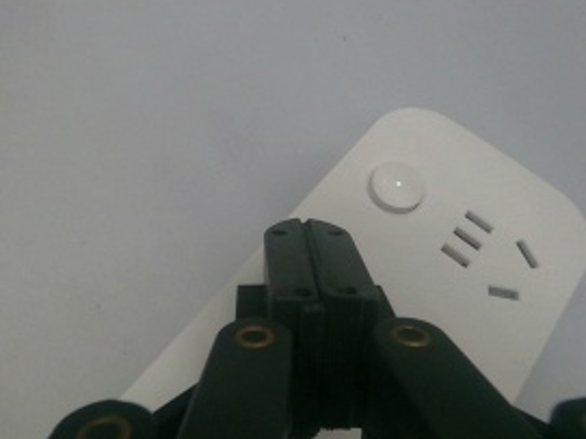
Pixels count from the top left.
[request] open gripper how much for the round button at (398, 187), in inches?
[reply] 0.6 in.
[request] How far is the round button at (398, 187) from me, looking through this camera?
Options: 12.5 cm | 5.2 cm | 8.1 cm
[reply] 12.5 cm
